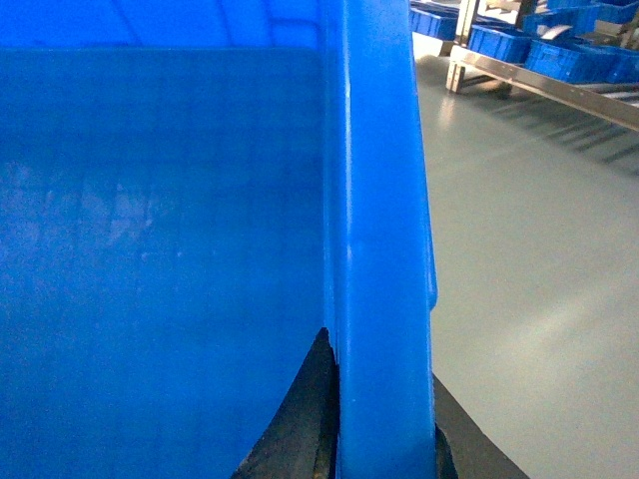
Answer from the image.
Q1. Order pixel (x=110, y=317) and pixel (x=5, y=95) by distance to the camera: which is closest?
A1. pixel (x=110, y=317)

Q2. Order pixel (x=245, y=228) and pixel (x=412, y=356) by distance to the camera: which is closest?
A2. pixel (x=412, y=356)

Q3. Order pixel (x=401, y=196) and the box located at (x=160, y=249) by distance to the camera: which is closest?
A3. pixel (x=401, y=196)

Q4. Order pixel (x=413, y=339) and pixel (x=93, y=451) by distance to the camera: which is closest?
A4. pixel (x=413, y=339)

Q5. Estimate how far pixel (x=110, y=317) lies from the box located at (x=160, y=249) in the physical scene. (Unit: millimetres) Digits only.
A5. 46

